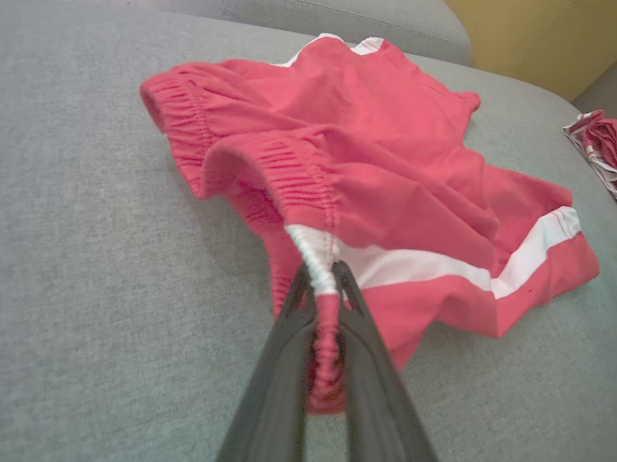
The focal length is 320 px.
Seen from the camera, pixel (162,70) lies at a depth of 8.8 inches.
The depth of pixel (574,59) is 25.2 inches.
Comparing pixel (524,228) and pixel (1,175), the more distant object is pixel (524,228).
